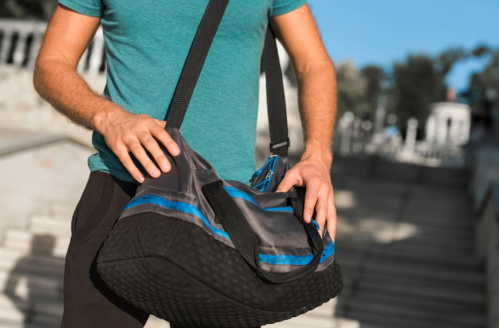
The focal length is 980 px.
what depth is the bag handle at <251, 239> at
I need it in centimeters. Somewhere near 197.7 centimeters.
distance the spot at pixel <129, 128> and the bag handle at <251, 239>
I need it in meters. Looks like 0.338 meters.
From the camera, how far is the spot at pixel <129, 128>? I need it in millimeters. About 2009 millimeters.
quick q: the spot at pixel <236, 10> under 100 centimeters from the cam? No.
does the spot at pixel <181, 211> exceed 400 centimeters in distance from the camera No.
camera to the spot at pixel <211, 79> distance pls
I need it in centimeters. It's 225.0 centimeters away.
